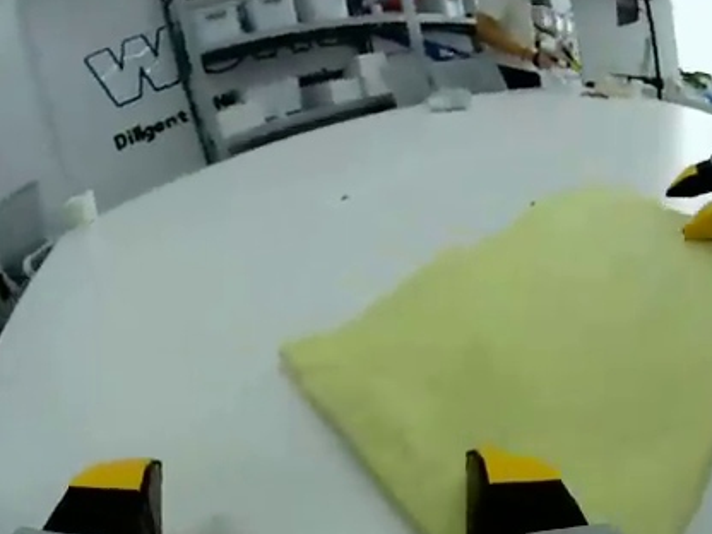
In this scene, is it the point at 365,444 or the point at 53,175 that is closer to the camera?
the point at 365,444

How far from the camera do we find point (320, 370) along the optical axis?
0.189m

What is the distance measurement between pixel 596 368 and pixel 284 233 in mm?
303

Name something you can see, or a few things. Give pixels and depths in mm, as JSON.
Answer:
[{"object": "white table", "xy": [161, 327], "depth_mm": 258}, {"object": "yellow cloth", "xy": [563, 344], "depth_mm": 170}]

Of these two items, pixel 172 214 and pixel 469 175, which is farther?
pixel 172 214

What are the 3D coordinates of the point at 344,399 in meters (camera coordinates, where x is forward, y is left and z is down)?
(0.169, 0.005, 0.064)

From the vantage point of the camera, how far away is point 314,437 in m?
0.156

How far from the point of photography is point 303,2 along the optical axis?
1.786 metres

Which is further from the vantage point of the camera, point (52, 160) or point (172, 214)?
point (52, 160)

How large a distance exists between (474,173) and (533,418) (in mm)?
351

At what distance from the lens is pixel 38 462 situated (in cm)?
14.2

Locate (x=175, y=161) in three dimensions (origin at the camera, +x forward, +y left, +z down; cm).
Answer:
(220.5, 121.7, -74.4)

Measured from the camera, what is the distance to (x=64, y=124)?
166.1 cm

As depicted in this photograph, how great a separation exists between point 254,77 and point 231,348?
2.604m

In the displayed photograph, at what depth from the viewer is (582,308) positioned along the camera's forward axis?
190 mm

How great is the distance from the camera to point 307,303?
25.2 cm

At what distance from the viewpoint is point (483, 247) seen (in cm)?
26.8

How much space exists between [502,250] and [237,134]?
1918 millimetres
